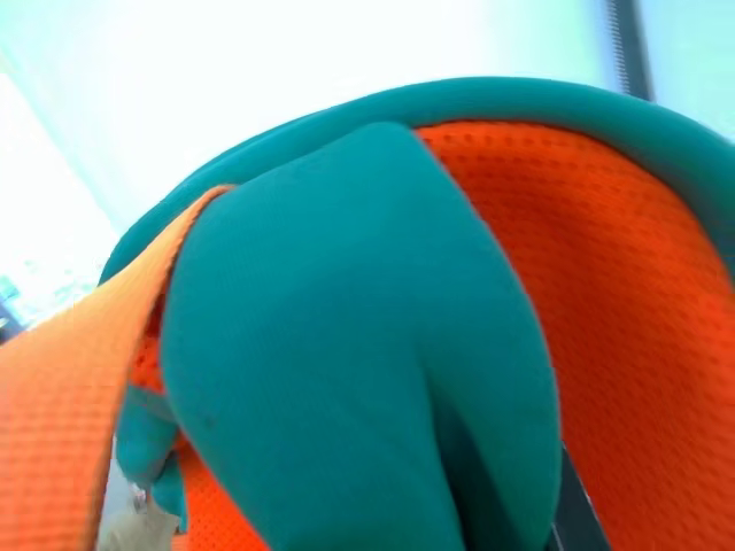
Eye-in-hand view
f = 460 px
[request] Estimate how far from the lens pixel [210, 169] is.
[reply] Roughly 85 millimetres from the viewpoint.
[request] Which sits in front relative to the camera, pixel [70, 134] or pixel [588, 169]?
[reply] Pretty sure it's pixel [588, 169].
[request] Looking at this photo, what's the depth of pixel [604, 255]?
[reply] I'd estimate 74 millimetres.
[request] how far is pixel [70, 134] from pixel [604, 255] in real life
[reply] My estimate is 977 millimetres.
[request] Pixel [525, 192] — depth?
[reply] That's 72 millimetres.
